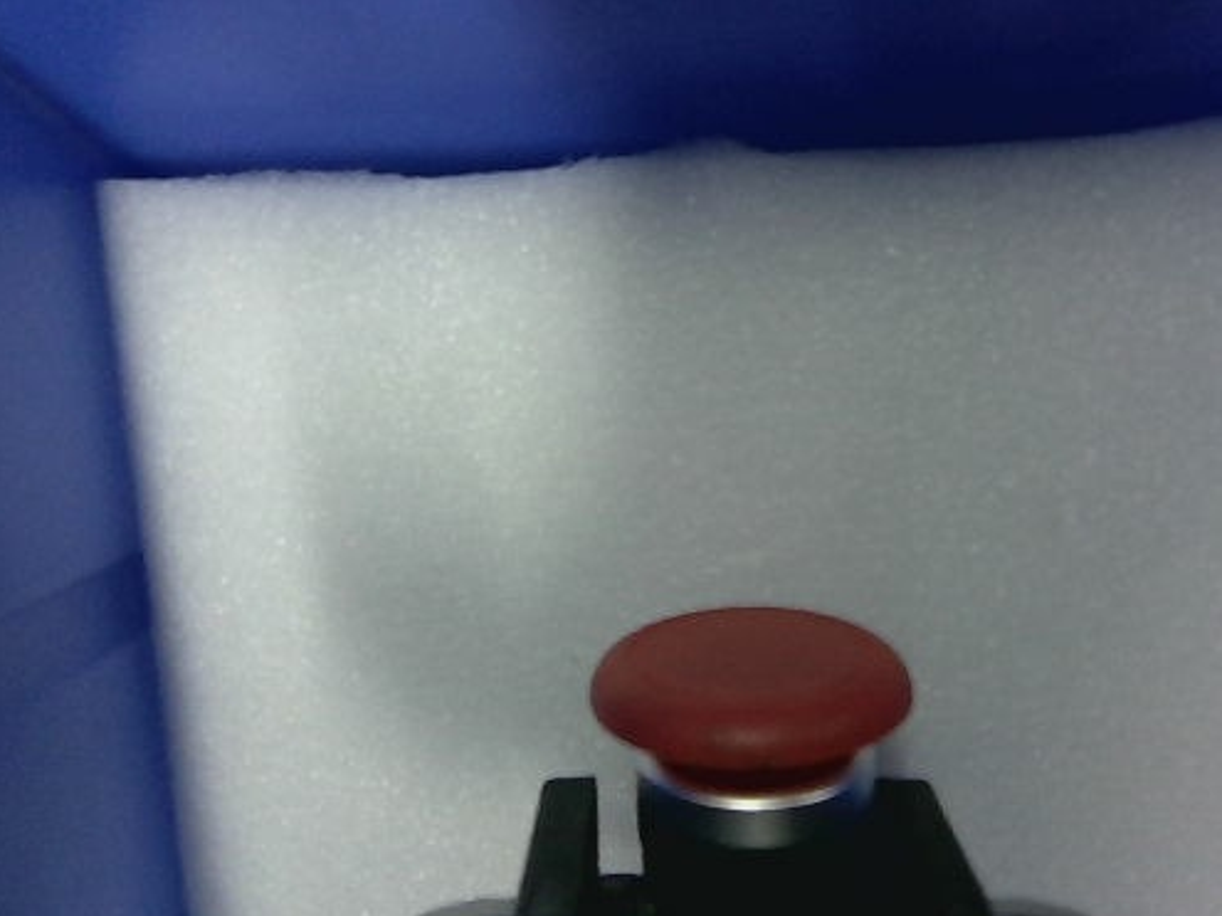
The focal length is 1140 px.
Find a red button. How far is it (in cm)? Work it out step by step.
Pixel: (759, 699)
Endpoints: (591, 698), (909, 698)
Span in the image = 909 - 591 = 318 px
Real span ~ 3.9 cm
Distance from the camera = focal length * real span / span in the image = 1140 * 3.9 / 318 = 14.0 cm
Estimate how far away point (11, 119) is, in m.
0.139
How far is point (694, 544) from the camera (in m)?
0.164
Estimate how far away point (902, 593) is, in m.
0.164
